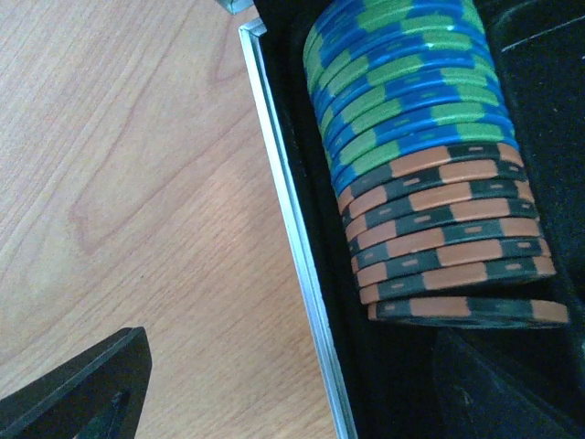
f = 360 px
Q: which of the point at column 148, row 73 and the point at column 460, row 80 does the camera see from farther away
A: the point at column 148, row 73
Q: What's the depth to the point at column 199, row 230, in cm?
A: 13 centimetres
Q: Could you estimate how far the point at column 335, row 74 is from the camera, in cm?
A: 8 centimetres
Q: Tell me the distance from the viewpoint to the point at column 262, row 302. Report lengths in cm.
A: 12 centimetres
Q: Estimate depth: the point at column 441, row 70. Report lengths in cm.
A: 7 centimetres
